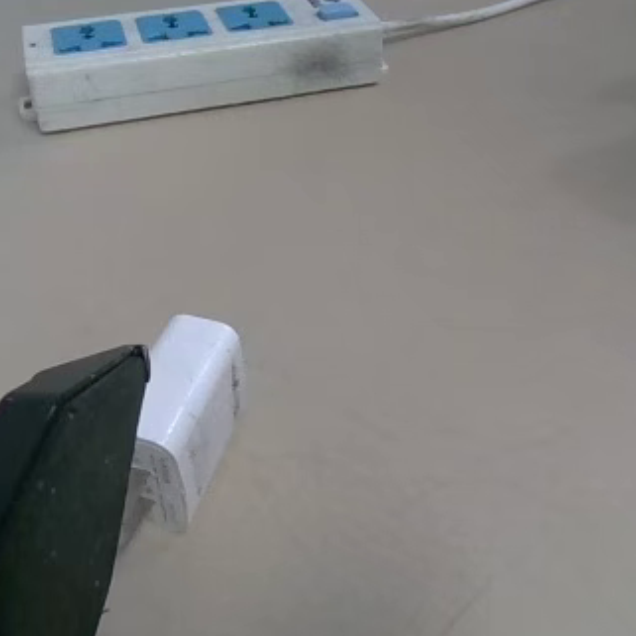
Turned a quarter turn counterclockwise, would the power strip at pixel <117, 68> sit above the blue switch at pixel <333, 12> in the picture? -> no
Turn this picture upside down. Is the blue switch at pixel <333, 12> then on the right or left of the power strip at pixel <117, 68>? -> left
